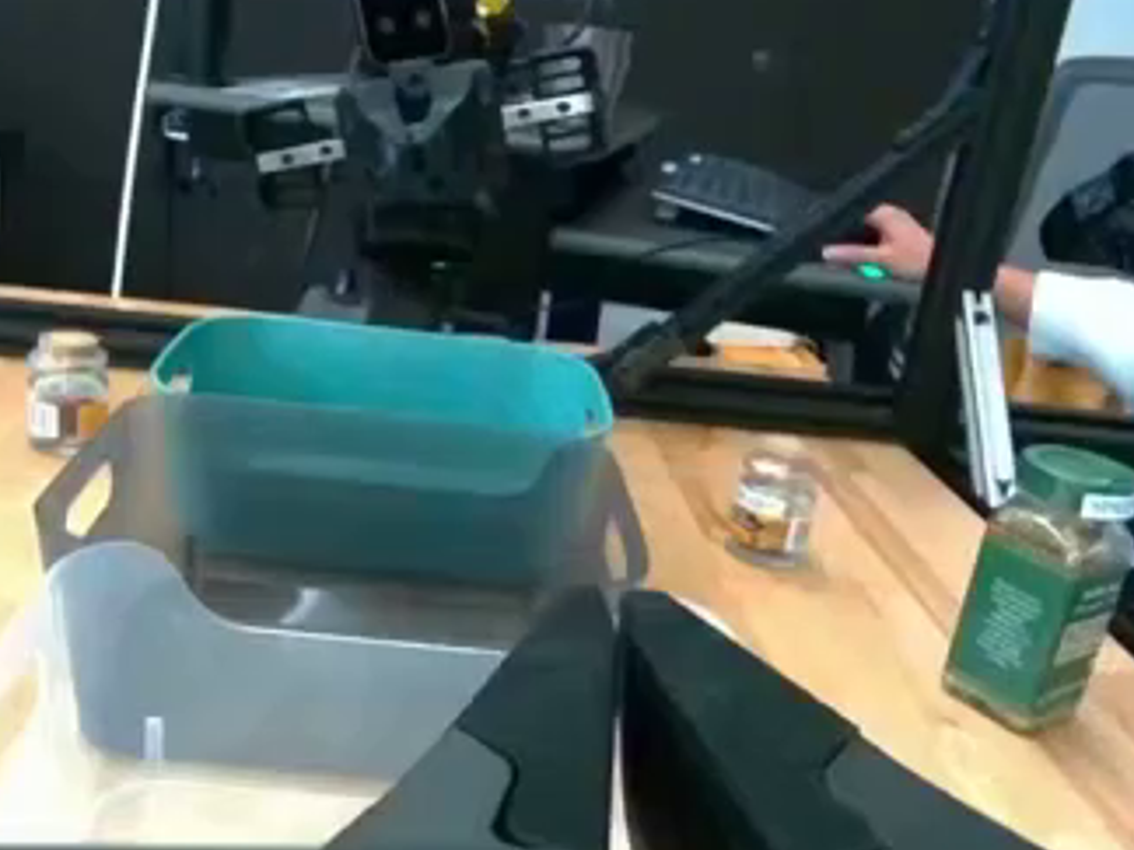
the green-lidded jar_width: 5.3 cm
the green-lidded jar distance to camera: 43.4 cm
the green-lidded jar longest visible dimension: 11.0 cm
